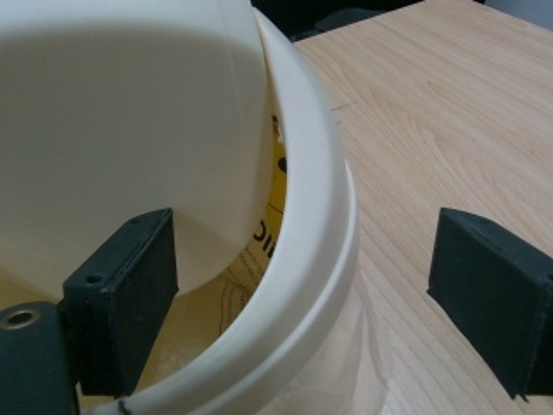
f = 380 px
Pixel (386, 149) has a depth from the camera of 31.9 cm.
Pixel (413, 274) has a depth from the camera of 24.0 cm.
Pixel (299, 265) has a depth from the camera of 7.6 cm.
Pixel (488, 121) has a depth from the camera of 33.1 cm.
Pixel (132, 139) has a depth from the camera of 11.2 cm.
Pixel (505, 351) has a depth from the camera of 7.4 cm.
